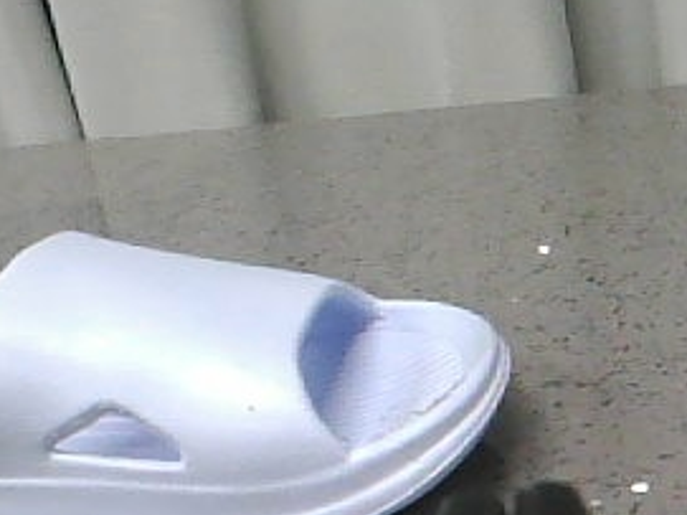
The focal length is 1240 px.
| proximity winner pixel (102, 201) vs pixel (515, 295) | pixel (515, 295) |
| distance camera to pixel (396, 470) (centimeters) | 28.2 |
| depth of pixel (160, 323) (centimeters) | 31.0 |
